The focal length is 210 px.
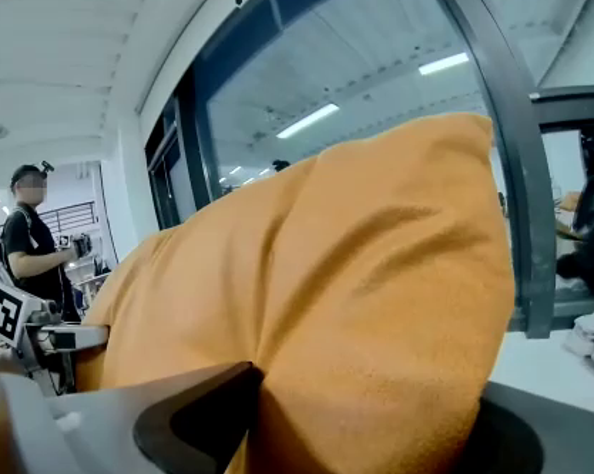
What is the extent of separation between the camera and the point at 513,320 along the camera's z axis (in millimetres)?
440

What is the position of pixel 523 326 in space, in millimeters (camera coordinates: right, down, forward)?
(688, 256, 407)

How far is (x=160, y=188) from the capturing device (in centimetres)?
206.3

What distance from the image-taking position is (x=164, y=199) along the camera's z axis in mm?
2082

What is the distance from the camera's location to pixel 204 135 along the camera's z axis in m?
1.535

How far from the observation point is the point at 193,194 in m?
1.436

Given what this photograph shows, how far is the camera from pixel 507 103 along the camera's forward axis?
0.358m

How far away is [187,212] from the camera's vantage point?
208.5 centimetres

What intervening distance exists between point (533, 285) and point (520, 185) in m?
0.282

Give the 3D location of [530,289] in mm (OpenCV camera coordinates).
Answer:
(639, 124, 377)

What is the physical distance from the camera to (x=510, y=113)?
14.19 inches

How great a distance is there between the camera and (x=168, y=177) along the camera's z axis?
2125 mm

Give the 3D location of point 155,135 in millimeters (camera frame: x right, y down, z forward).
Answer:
(-1345, -974, 1869)
